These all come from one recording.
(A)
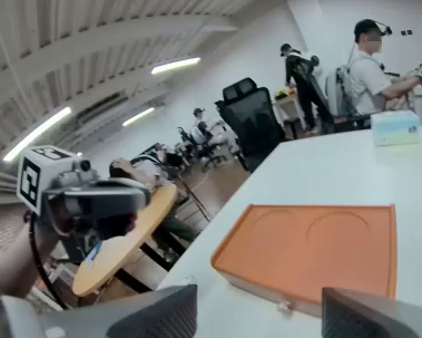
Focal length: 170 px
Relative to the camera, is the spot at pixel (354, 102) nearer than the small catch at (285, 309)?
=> nope
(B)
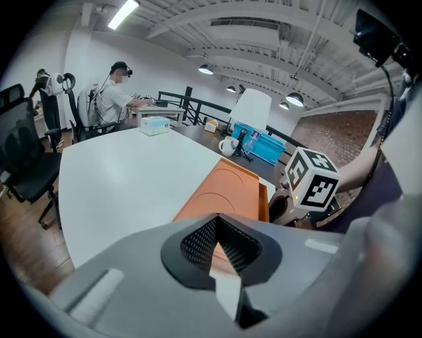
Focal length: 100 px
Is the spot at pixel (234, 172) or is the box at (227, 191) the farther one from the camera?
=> the spot at pixel (234, 172)
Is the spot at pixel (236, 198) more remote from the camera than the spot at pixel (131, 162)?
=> nope
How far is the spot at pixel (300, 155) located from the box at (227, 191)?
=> approximately 6.5 inches
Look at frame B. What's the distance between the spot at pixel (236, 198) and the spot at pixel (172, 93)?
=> approximately 103.2 inches
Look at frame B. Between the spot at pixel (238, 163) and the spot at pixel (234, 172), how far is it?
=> approximately 9.6 inches
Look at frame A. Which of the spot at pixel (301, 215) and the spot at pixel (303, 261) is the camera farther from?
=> the spot at pixel (301, 215)
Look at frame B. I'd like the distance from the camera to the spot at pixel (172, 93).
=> approximately 74.9 inches
